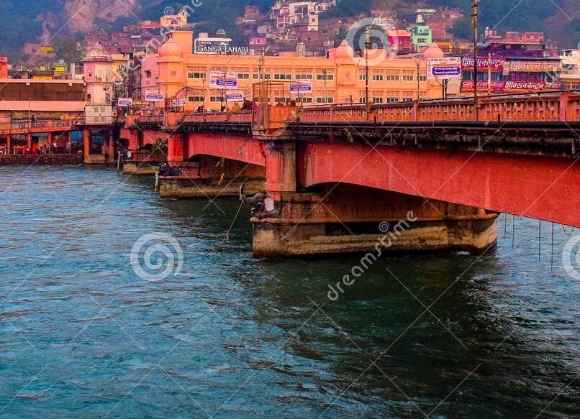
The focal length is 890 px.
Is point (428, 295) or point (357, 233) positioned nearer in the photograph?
point (428, 295)

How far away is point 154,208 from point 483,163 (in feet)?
129

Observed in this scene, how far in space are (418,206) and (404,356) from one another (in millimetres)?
15838

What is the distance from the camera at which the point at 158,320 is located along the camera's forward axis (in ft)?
95.0

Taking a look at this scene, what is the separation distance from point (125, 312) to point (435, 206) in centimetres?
1619

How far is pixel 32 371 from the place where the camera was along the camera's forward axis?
23.1 metres

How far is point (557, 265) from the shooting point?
38.5 metres

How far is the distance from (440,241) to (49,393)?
22.8 meters

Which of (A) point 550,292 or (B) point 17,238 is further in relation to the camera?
(B) point 17,238

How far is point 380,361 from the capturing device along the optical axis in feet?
80.8

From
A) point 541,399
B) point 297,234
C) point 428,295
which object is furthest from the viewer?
point 297,234

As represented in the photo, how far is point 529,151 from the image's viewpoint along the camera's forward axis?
2218 cm

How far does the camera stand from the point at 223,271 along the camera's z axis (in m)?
37.8

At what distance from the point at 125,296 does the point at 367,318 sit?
9067 millimetres

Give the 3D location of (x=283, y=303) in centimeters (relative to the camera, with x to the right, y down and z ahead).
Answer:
(-25, 331, 3156)

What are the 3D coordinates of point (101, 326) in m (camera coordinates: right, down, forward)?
(-5.89, 3.66, 27.93)

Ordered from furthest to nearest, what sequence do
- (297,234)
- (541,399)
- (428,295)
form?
(297,234)
(428,295)
(541,399)

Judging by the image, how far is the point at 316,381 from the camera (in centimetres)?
2285

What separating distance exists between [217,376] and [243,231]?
28.1 m

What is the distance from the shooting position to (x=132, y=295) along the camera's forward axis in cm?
3260

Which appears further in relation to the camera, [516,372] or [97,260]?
[97,260]

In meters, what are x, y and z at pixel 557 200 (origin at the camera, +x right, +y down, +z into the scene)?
(6.39, -0.23, 21.52)

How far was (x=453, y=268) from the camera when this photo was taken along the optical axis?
37307 millimetres
